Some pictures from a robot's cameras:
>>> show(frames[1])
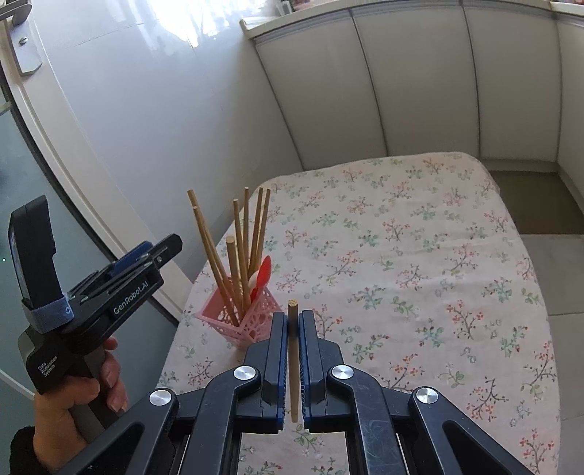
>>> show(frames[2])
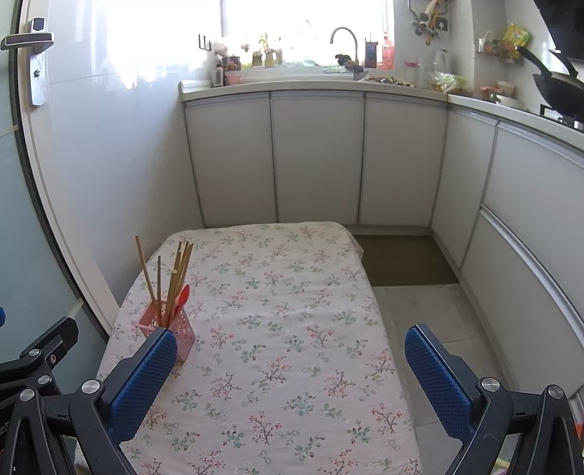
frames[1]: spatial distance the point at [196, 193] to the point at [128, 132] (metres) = 0.25
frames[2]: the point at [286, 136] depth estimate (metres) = 1.11
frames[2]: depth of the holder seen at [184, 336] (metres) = 0.47
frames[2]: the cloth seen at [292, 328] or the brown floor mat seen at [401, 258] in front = cloth
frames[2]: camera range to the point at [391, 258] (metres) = 1.23
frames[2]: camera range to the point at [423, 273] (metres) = 1.13
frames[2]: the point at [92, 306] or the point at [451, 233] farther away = point at [451, 233]
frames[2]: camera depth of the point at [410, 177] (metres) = 1.17
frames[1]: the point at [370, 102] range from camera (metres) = 0.89
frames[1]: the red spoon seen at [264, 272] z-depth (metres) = 0.29
